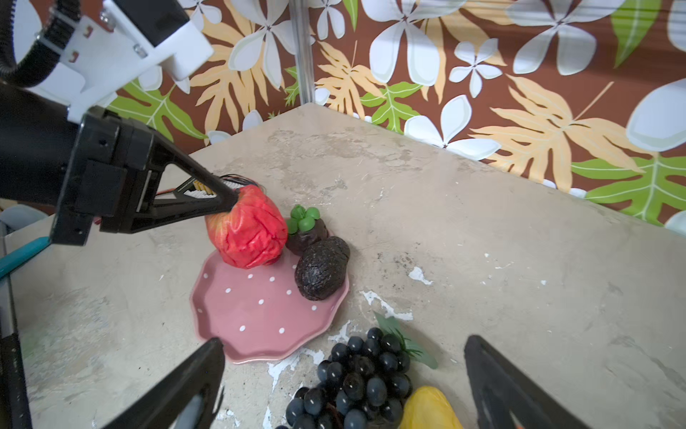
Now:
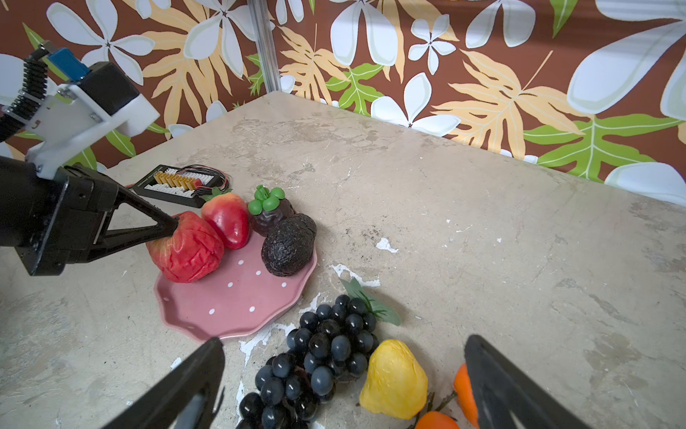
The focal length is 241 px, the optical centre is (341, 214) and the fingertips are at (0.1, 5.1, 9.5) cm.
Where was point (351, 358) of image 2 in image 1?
[386, 404]
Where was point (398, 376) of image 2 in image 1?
out of view
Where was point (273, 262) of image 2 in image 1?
[307, 286]
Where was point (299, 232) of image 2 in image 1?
[334, 258]
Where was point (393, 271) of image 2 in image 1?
[427, 305]
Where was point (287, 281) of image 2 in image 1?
[318, 305]
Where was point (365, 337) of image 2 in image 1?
[401, 381]
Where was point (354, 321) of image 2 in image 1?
[388, 360]
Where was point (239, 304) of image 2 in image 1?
[269, 324]
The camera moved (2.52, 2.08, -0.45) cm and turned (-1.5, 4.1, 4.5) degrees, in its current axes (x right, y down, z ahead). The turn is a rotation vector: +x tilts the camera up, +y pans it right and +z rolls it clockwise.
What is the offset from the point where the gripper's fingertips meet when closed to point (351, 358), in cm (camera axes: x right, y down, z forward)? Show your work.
In image 1: (386, 404)
Lens distortion: small
Without the rotation = (386, 404) rotated by (1.5, -4.1, -4.5) degrees = (382, 388)
Shift in x = 382 - 351 = 31 px
Pixels from centre = 382 - 341 = 41 px
Depth = (focal length × move right - pixels from centre × move ahead) / shift = (241 × 2.52 - 41 × (-0.45)) / 31 = (607.32 - (-18.45)) / 31 = 625.77 / 31 = 20.2 cm
Right of the camera ≈ 0.8 cm
Down from the camera ≈ 11.3 cm
Offset = (right, down, depth) - fingertips = (0.8, 11.3, 20.2) - (0.1, 5.1, 9.5) = (0.7, 6.2, 10.7) cm
If I closed now, would that point be between the fingertips? no
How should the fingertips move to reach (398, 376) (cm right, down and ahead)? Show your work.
In image 1: out of view, so can't triangulate
Estimated depth ≈ 19.5 cm
Right of the camera ≈ 4.6 cm
Down from the camera ≈ 12.3 cm
Offset = (right, down, depth) - fingertips = (4.6, 12.3, 19.5) - (0.1, 5.1, 9.5) = (4.5, 7.2, 10.0) cm
If I closed now, would that point be between the fingertips? no
